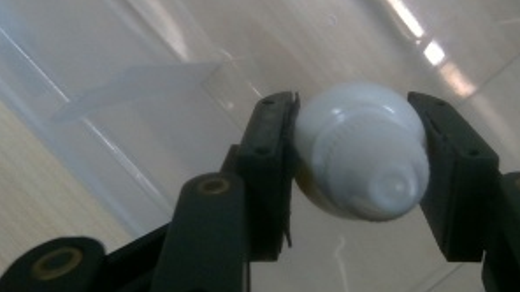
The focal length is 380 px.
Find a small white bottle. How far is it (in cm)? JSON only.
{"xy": [359, 136], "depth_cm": 7.4}
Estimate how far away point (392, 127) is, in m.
0.07
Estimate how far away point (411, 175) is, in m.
0.07
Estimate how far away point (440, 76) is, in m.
0.19
